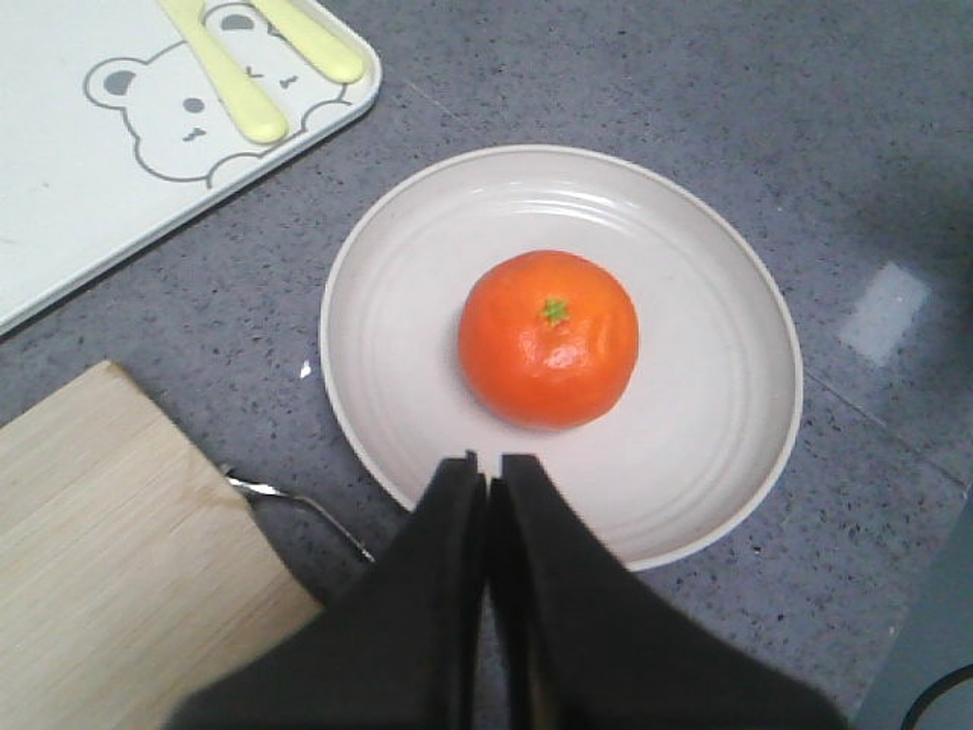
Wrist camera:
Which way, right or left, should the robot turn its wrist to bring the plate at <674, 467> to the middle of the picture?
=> right
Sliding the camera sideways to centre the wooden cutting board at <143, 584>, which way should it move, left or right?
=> left
